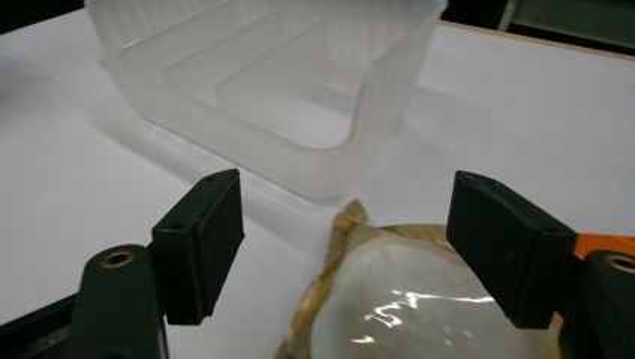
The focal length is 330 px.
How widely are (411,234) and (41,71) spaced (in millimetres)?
416

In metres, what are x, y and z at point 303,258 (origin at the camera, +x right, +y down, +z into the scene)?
(-0.008, 0.045, 0.186)

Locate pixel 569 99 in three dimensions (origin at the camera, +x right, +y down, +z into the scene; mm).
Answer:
(223, -70, 284)

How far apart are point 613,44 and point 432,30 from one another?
1565 mm

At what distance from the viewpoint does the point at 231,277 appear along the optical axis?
17.9 cm

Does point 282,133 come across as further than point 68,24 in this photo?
No

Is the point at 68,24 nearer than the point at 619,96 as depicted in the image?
No

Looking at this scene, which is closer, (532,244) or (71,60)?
(532,244)

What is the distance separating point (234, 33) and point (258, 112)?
0.226 feet

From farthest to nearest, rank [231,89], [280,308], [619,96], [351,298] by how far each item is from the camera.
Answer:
[619,96] > [231,89] > [280,308] > [351,298]

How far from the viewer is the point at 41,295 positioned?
17.5 cm

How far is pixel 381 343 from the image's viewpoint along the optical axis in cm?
12.9

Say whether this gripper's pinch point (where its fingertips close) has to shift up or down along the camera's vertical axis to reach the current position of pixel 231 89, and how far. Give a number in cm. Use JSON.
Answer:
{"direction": "up", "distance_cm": 6.3}

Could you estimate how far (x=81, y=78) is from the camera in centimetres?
33.6

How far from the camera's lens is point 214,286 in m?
0.078

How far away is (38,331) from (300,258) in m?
0.135

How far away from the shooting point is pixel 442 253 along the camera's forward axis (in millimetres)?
153

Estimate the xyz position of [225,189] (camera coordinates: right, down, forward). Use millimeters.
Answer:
(-24, 3, 86)

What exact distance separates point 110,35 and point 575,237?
315 millimetres

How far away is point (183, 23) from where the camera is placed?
0.884 ft

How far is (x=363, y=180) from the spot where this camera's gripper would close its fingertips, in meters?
0.115

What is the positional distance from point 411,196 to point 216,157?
143mm

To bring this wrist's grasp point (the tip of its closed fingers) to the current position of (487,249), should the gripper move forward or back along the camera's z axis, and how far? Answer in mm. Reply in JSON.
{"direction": "back", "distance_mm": 30}

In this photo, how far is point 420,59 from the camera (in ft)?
0.708

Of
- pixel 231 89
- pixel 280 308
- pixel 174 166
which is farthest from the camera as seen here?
pixel 174 166

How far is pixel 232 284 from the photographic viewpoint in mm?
176

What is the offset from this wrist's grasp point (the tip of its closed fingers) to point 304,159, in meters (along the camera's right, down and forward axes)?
(-0.015, -0.017, 0.064)
